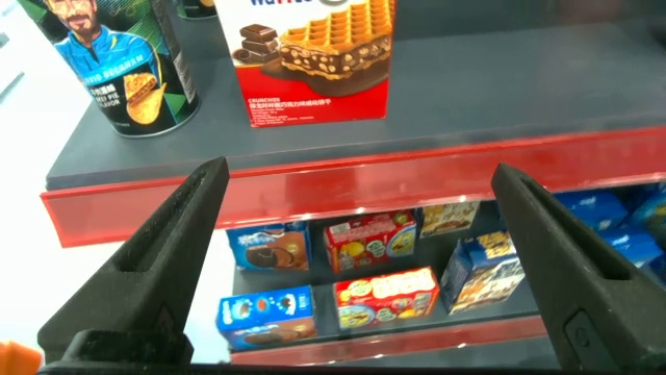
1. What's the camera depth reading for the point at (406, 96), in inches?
9.9 inches
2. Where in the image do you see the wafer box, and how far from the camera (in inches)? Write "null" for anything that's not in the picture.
(311, 63), 7.9 inches
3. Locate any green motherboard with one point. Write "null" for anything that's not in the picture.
null
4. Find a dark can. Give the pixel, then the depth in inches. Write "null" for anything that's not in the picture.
(124, 63), 7.8 inches
